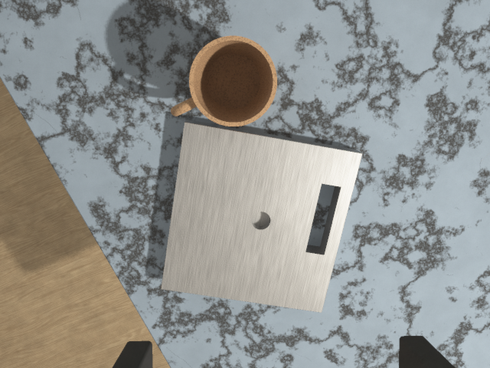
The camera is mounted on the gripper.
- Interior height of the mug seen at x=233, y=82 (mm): 91
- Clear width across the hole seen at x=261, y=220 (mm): 22
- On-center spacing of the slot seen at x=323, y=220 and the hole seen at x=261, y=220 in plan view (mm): 73
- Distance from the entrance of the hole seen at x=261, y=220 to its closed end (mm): 12
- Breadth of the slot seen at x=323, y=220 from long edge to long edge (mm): 23
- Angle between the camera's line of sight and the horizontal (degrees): 75
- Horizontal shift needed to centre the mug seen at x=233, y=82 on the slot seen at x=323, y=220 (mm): 188
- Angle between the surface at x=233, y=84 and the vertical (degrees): 90
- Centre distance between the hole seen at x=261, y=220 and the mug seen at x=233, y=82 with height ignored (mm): 160
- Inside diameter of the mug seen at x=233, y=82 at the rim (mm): 71
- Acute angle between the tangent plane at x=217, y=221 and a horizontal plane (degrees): 0
